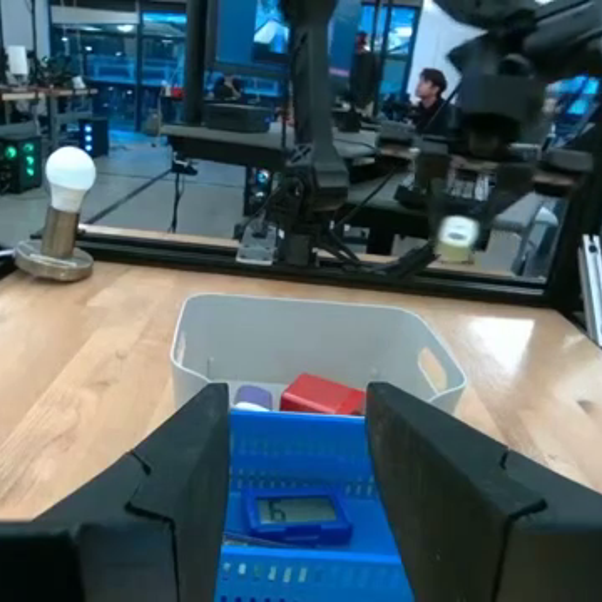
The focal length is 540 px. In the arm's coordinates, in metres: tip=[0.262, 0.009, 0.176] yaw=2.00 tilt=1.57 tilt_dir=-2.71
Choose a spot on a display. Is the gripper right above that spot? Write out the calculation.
Display: pixel (295, 517)
Where the gripper would land: below the picture
Error right in the picture ~ 0.033 m
Error up in the picture ~ 0.156 m
Picture right, in the arm's axes = (cos(yaw), sin(yaw)) = (cos(2.00), sin(2.00)) = (-0.416, 0.909)
Picture up, in the arm's axes = (-sin(yaw), cos(yaw)) = (-0.909, -0.416)
Move = error right * picture right + error up * picture up = 0.033 * (-0.416, 0.909) + 0.156 * (-0.909, -0.416) = (-0.156, -0.035) m
New position = tip + move = (0.262, 0.009) + (-0.156, -0.035) = (0.106, -0.026) m
Length of the move = sqrt((-0.156)**2 + (-0.035)**2) = 0.160 m
Lined up (within 0.02 m)? 0.160 >= 0.02, so no
